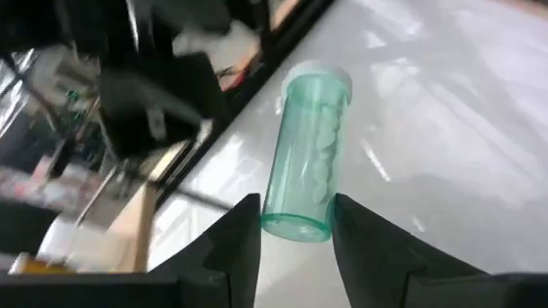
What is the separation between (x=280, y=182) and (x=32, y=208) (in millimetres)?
4927

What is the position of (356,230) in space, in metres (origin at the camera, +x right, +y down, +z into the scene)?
(0.021, 0.019, 0.081)

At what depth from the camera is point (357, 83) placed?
361 millimetres

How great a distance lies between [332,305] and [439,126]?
0.579 feet

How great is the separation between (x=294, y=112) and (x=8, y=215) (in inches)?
191.87

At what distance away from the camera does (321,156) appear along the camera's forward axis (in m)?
0.10

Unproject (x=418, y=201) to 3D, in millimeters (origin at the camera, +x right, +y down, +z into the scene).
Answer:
(114, 38, 252)

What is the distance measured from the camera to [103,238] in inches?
10.87

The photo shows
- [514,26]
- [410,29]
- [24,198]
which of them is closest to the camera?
[514,26]

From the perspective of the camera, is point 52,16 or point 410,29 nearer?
point 52,16

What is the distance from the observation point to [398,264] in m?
0.06

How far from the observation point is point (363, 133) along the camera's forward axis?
325mm

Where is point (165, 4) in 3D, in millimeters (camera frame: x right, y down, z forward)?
(-39, -55, 114)

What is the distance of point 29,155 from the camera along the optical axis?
350.9 centimetres

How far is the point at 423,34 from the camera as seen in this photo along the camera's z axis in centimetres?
31.6

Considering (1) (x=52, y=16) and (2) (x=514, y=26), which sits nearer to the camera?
(1) (x=52, y=16)

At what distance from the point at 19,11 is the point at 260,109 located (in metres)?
0.38

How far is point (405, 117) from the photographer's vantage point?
0.29m

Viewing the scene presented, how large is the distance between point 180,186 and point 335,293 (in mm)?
440

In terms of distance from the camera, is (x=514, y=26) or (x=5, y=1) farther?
(x=514, y=26)

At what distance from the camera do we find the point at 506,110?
0.753ft

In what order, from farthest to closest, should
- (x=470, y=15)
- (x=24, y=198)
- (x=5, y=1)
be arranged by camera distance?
(x=24, y=198) → (x=470, y=15) → (x=5, y=1)
